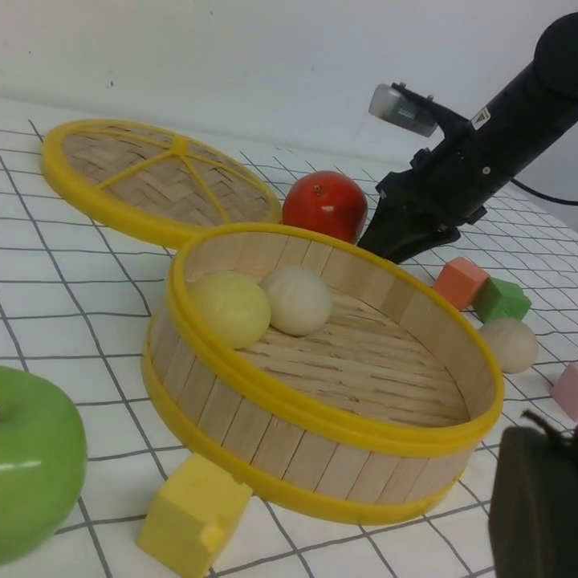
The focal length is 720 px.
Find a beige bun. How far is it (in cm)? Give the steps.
Pixel: (510, 344)
Edge pixels: (497, 318), (528, 369)
Size in pixels = √((528 - 497)² + (369 - 318)²) = 60 px
Real size ≈ 4.8 cm
Depth = focal length × real size / size in pixels = 720 × 4.8 / 60 = 57.6 cm
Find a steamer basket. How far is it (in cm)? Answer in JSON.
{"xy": [321, 465], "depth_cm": 36.9}
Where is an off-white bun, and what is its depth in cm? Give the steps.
Pixel: (299, 299)
Edge pixels: (289, 265), (308, 334)
Size in pixels = √((308 - 289)² + (334 - 265)²) = 72 px
Real size ≈ 4.8 cm
Depth = focal length × real size / size in pixels = 720 × 4.8 / 72 = 48.0 cm
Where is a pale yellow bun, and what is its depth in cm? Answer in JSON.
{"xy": [229, 308], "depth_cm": 42.4}
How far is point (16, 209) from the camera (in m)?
0.533
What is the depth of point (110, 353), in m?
0.437
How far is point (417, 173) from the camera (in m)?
0.585
